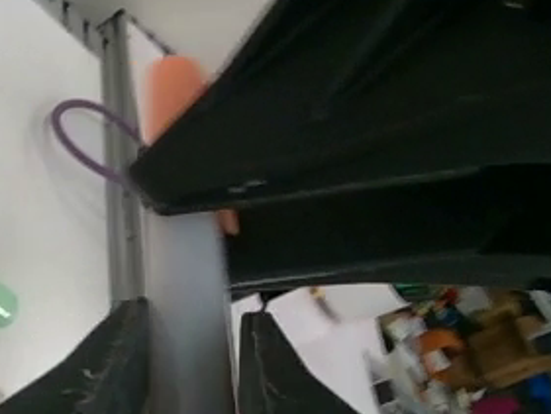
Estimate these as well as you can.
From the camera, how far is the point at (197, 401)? Maybe 130 mm.
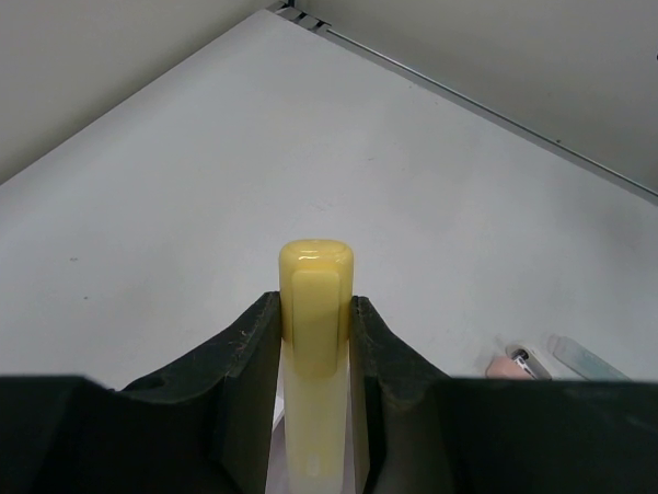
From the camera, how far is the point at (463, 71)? Maybe 652 mm.
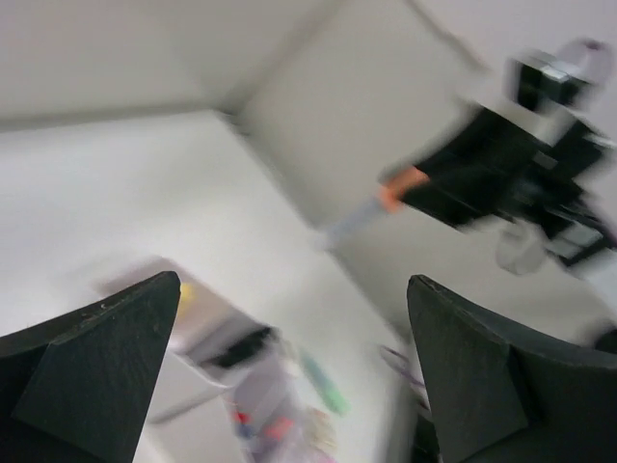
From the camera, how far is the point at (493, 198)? Maybe 335 mm.
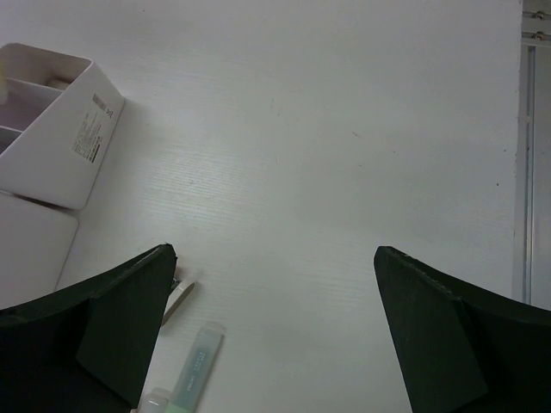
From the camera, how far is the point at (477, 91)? Maybe 385 mm.
